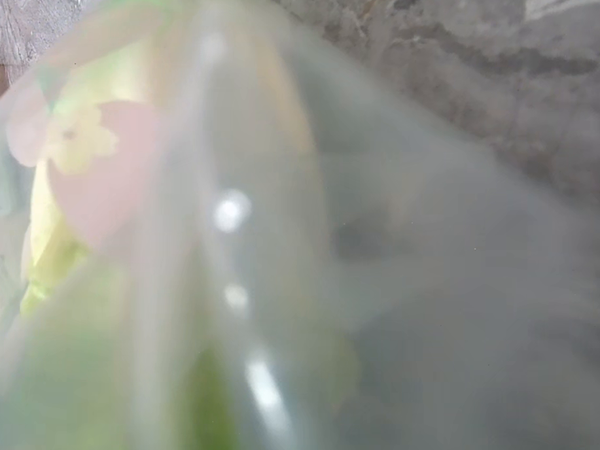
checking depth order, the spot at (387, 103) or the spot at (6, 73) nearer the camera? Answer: The spot at (387, 103).
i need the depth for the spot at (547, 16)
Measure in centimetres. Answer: Around 9 cm.
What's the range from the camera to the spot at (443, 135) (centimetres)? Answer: Around 11 cm.
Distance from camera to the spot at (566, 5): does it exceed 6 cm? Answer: Yes.
